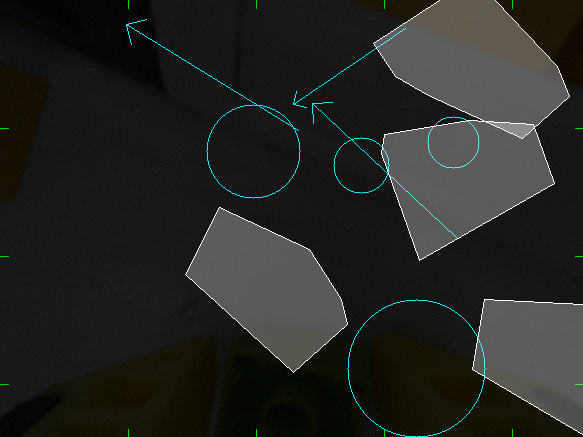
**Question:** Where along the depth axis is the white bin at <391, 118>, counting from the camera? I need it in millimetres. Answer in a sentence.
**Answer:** Looking through the camera, the white bin at <391, 118> is about 56 mm away.

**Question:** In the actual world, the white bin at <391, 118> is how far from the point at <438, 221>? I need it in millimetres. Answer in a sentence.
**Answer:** The vector from the white bin at <391, 118> to the point at <438, 221> has a length of 47 mm.

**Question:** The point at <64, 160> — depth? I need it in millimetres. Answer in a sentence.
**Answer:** The range from the camera to the point at <64, 160> is 108 mm.

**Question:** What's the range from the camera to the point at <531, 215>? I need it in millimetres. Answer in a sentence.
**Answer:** From the lens, the point at <531, 215> is about 58 mm away.

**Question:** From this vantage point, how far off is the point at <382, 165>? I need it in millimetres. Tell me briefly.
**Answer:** The point at <382, 165> is at a depth of 62 mm.

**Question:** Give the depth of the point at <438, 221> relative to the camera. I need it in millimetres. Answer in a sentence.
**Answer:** The point at <438, 221> lies at roughly 93 mm from the camera.

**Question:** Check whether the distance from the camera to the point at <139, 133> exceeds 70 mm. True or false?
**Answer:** true

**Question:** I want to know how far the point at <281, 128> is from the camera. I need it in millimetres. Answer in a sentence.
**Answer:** The camera is separated from the point at <281, 128> by 64 mm.

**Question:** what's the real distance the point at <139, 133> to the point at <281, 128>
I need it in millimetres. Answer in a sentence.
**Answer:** The distance of the point at <139, 133> from the point at <281, 128> is about 58 mm.

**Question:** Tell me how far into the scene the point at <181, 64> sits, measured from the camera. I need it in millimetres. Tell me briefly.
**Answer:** The scene depth at the point at <181, 64> is 62 mm.

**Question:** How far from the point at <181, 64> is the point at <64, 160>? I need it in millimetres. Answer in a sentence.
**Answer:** The estimated distance from the point at <181, 64> to the point at <64, 160> is 68 mm.

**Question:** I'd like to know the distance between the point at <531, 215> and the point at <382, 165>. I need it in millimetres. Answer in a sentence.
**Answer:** The direct distance between the point at <531, 215> and the point at <382, 165> works out to 25 mm.

